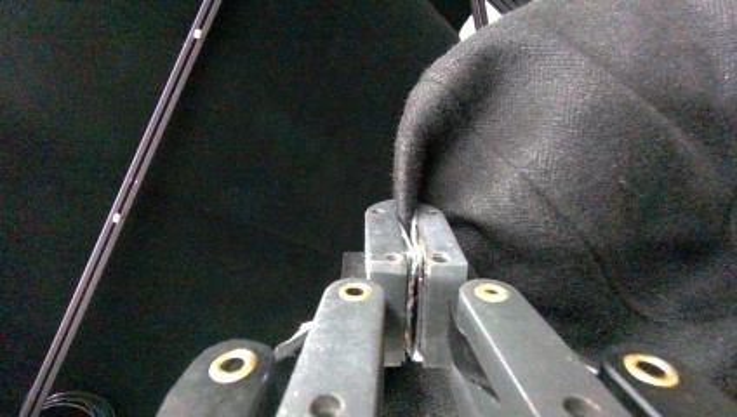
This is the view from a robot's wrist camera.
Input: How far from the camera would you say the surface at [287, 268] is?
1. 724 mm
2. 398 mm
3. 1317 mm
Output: 3
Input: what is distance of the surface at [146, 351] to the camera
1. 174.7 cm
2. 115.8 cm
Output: 2
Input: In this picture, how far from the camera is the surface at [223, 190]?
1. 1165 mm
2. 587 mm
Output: 1
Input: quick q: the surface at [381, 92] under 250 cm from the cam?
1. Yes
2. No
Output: 1
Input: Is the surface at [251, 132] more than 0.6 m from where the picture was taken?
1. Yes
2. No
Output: 1
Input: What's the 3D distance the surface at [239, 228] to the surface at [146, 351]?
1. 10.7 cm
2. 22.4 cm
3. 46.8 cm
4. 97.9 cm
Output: 3
